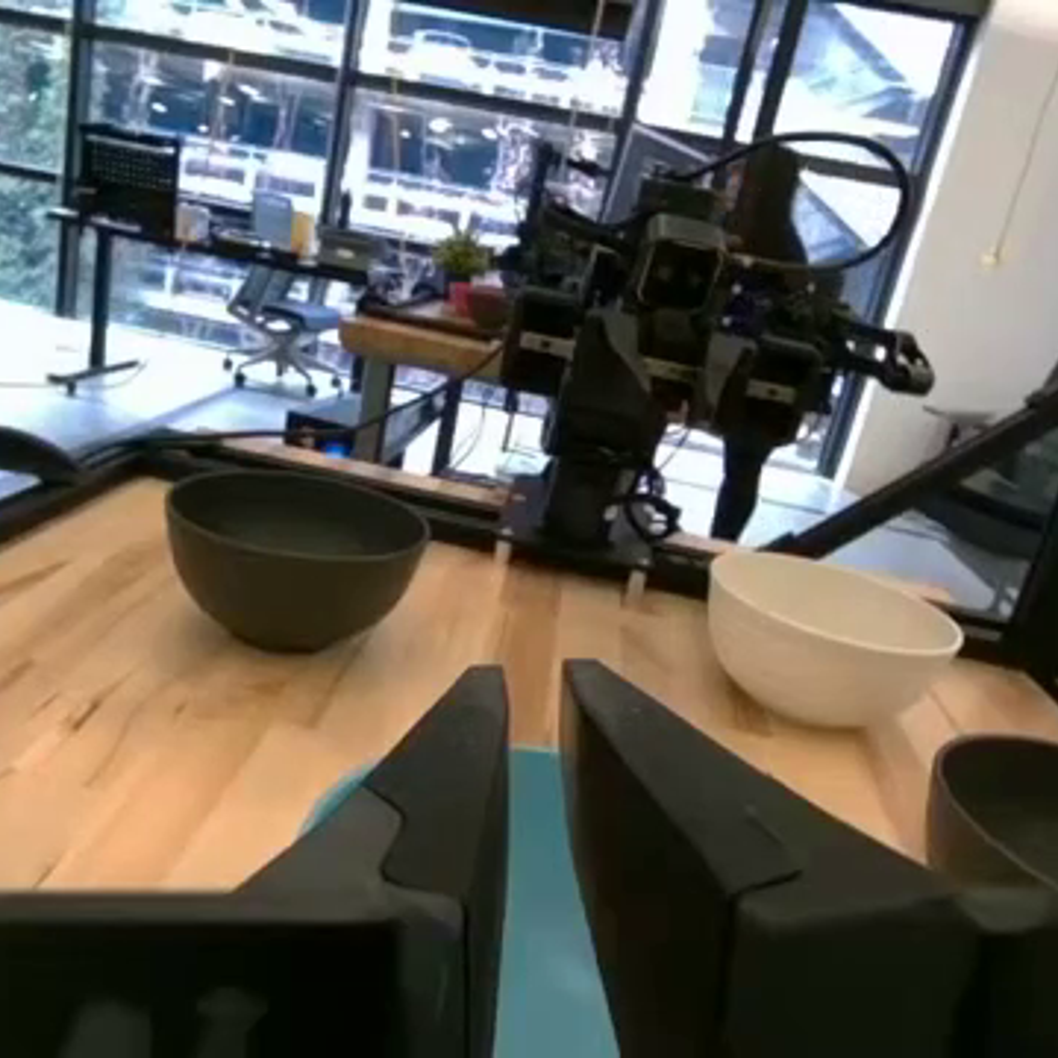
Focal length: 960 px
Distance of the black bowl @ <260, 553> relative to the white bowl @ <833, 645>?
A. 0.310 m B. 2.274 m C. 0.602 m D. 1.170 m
A. 0.310 m
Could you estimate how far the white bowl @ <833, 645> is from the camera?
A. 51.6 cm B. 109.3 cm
A. 51.6 cm
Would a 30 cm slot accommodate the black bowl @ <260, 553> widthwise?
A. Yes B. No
A. Yes
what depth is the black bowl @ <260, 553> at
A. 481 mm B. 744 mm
A. 481 mm
